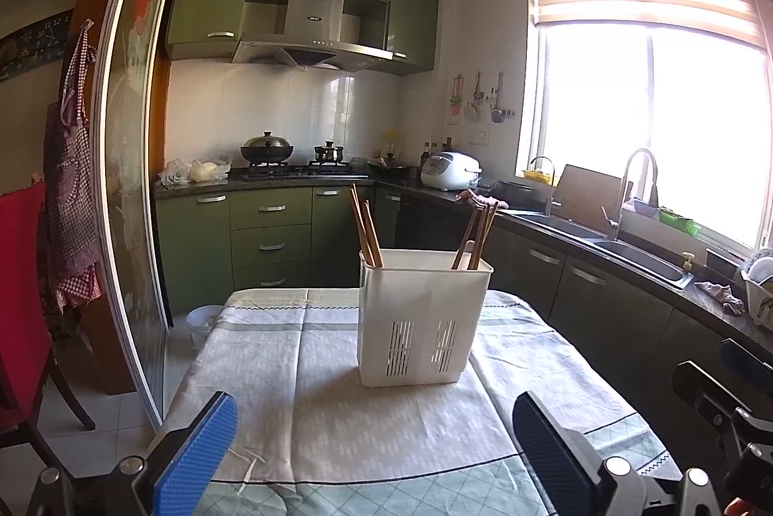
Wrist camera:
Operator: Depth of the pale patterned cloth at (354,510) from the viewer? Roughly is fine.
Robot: 25 centimeters
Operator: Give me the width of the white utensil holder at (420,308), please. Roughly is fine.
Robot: 14 centimeters
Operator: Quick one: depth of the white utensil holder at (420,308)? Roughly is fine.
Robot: 36 centimeters
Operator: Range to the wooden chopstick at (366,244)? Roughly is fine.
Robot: 34 centimeters
